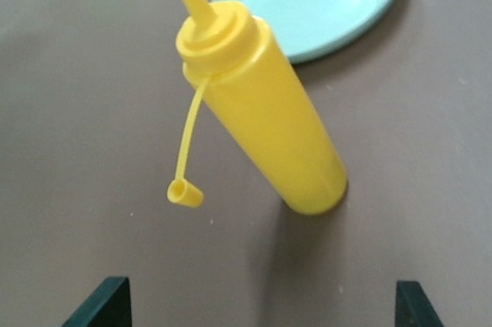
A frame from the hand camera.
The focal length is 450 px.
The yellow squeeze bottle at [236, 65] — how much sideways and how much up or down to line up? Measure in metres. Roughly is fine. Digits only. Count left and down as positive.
(0.02, -0.08)
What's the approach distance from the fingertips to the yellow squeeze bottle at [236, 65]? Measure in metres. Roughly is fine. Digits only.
0.05
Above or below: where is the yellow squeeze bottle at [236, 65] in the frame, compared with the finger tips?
above
